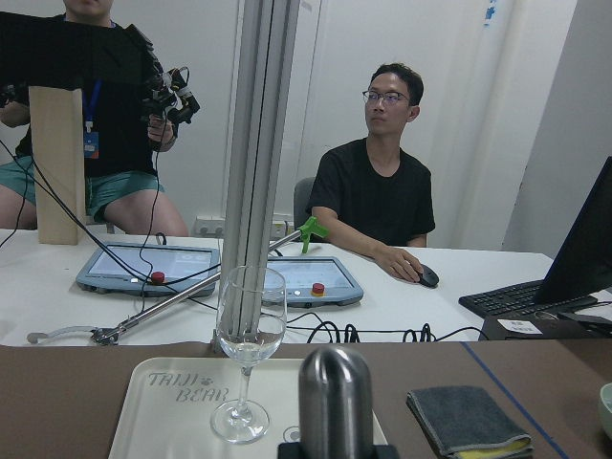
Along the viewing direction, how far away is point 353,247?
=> About 4.6 ft from the camera.
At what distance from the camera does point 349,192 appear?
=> Roughly 5.2 ft from the viewpoint.
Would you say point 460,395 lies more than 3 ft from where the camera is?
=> no
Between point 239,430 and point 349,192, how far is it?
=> ~3.8 ft
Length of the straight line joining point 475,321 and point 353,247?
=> Around 1.5 ft, point to point.
